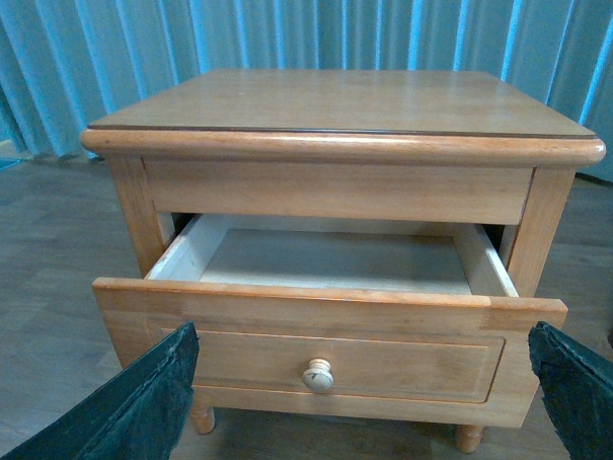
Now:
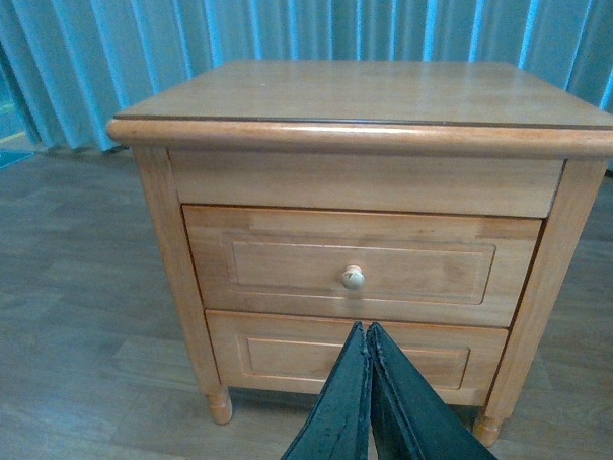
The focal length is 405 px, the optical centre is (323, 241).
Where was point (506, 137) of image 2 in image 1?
[475, 146]
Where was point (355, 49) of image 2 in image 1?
[341, 55]
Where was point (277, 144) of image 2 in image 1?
[250, 153]
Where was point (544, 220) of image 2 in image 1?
[516, 227]
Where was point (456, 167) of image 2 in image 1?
[428, 176]
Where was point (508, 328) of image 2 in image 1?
hidden
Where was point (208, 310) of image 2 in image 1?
hidden
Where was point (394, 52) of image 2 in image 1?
[380, 58]
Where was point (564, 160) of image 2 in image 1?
[533, 168]
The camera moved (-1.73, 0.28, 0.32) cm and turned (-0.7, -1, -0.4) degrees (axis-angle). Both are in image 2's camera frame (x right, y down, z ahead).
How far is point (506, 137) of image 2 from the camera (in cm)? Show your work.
Same point in image 1: (475, 146)
Lens distortion: small
Corrected for the turn = (475, 146) rotated by (0.7, 1, 0.4) degrees = (484, 141)
Parallax in x = 484 - 506 = -22 px
Pixels from centre = 484 - 323 = 161 px
Depth = (focal length × move right - pixels from centre × move ahead) / parallax = (405 × (-1.73) - 161 × 0.32) / (-22) = (-700.65 - 51.52) / (-22) = -752.17 / (-22) = 34.2 cm
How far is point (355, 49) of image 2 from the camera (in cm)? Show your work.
Same point in image 1: (341, 55)
Lens distortion: small
Corrected for the turn = (341, 55) rotated by (0.7, 1, 0.4) degrees = (350, 49)
Parallax in x = 350 - 355 = -5 px, too small to triangulate
Depth ≈ 140.5 cm
